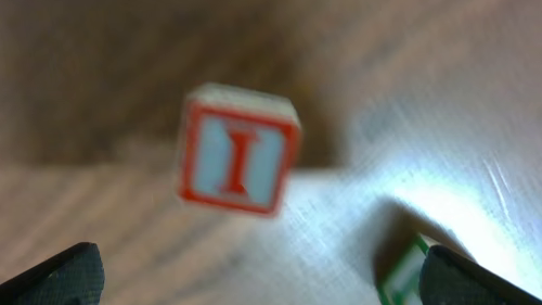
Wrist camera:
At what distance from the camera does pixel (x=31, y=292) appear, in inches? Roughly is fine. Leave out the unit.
3
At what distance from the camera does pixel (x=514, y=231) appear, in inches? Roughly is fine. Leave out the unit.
5
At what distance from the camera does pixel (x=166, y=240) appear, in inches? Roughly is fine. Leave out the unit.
5
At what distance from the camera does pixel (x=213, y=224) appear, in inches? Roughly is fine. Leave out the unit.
5
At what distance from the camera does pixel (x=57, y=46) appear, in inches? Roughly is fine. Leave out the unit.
5
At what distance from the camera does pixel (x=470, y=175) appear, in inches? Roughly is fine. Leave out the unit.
5
